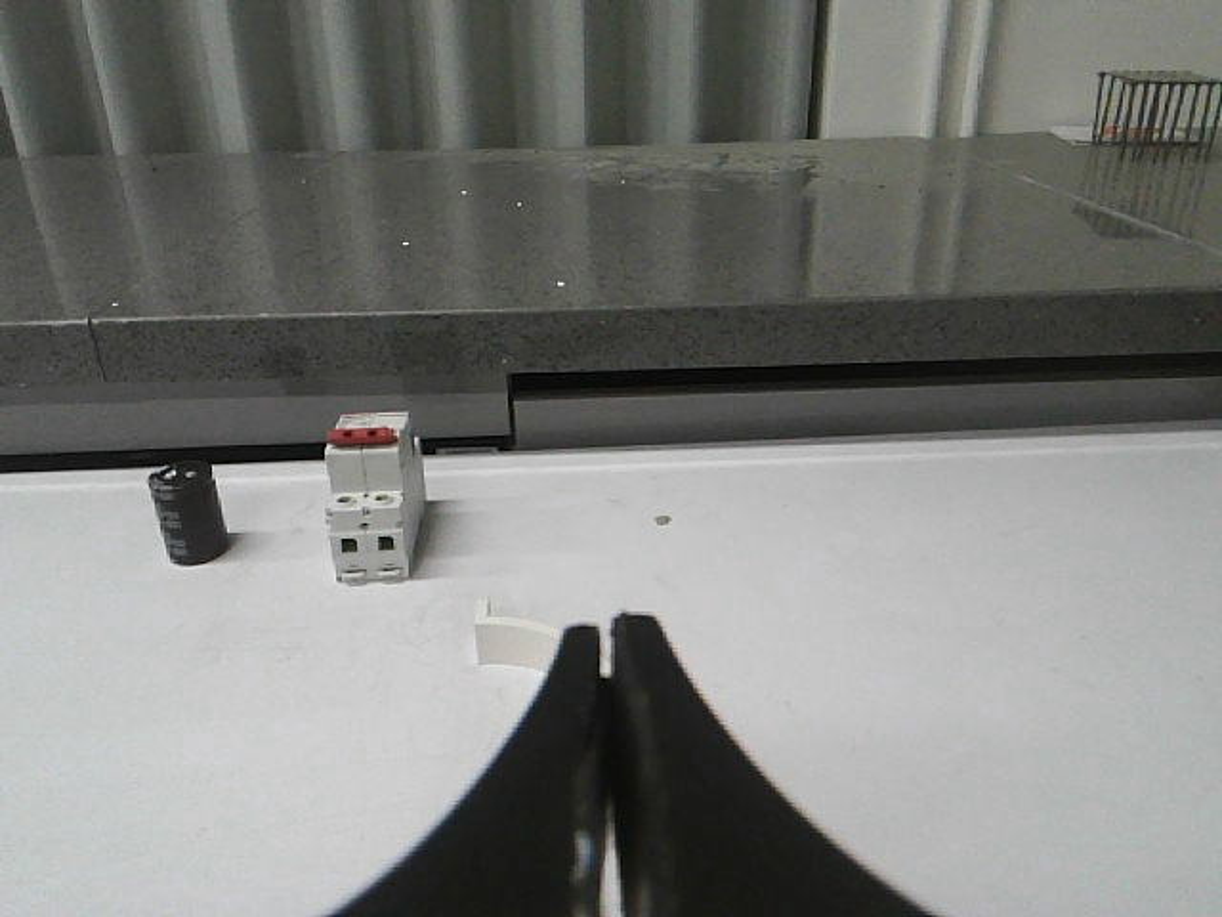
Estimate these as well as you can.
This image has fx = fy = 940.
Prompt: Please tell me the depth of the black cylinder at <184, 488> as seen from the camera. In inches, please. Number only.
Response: 18.1

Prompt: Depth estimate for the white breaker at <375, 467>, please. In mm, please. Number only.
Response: 457

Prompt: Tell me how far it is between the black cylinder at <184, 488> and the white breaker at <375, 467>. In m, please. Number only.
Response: 0.094

